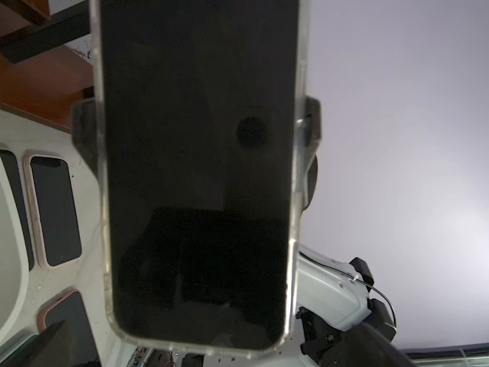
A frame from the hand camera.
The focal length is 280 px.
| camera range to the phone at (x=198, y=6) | 0.093 m |
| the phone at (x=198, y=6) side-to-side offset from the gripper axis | 0.005 m to the left |
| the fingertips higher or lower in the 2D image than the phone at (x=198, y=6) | lower |
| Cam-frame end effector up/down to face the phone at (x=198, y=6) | up |
